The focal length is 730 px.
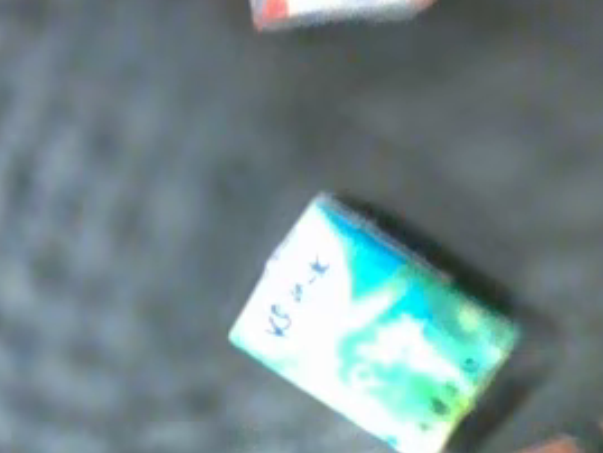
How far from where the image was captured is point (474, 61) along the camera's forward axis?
0.738ft

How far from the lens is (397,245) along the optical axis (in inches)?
8.49

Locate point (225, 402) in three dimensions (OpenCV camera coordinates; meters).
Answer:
(-0.026, 0.061, 0.252)

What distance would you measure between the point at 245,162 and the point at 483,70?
81 millimetres

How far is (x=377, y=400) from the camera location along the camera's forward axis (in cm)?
21.3

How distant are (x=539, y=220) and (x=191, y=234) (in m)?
0.114

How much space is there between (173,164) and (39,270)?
6.0 centimetres

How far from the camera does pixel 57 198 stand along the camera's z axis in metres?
0.252

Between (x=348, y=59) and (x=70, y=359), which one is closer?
(x=348, y=59)

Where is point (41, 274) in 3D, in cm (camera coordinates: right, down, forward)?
(-8.7, 1.7, 25.6)

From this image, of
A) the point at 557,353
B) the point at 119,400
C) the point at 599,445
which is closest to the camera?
the point at 599,445

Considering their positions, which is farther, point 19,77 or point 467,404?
point 19,77

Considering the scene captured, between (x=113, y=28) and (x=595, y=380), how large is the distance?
0.634 feet

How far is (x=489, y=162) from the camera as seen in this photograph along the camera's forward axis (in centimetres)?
22.9

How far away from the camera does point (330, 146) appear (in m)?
0.235

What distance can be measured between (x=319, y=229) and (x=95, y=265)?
0.280ft

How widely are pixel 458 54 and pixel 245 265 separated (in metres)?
0.097

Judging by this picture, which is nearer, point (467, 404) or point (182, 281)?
point (467, 404)

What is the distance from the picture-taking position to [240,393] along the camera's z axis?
251 millimetres

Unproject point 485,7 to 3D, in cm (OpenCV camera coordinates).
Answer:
(5.7, -6.7, 22.2)

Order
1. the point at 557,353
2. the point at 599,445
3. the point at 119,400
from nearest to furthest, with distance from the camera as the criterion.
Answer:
the point at 599,445, the point at 557,353, the point at 119,400

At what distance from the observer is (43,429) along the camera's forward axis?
0.863ft

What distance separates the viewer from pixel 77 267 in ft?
0.833
